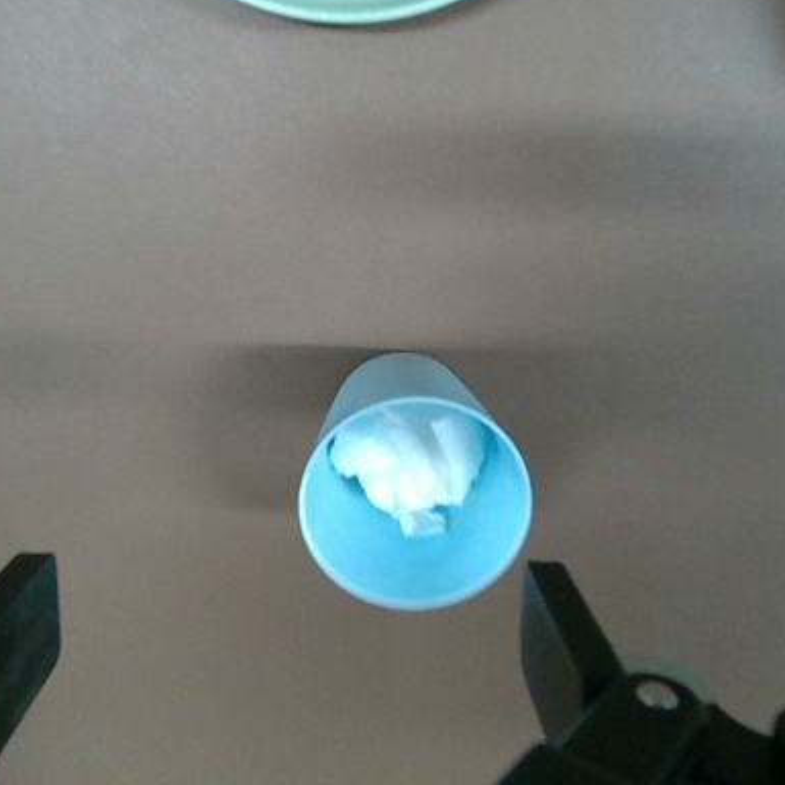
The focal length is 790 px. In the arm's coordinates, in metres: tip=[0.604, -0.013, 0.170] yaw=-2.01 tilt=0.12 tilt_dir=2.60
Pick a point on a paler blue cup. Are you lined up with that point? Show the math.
Paler blue cup: at (359, 545)
Going straight down, the gripper lands at: (321, 365)
Offset right in the picture: about 0.014 m
Offset up in the picture: about -0.055 m
Picture right, in the arm's axes = (cos(yaw), sin(yaw)) = (cos(-2.01), sin(-2.01)) = (-0.425, -0.905)
Picture up, in the arm's axes = (-sin(yaw), cos(yaw)) = (0.905, -0.425)
Move = offset right * picture right + offset up * picture up = 0.014 * (-0.425, -0.905) + (-0.055) * (0.905, -0.425) = (-0.056, 0.011) m
Goal = tip + move = (0.604, -0.013) + (-0.056, 0.011) = (0.548, -0.002) m
Distance to move = sqrt((-0.056)^2 + 0.011^2) = 0.057 m
Lined up (within 0.02 m)? 0.057 >= 0.02, so no
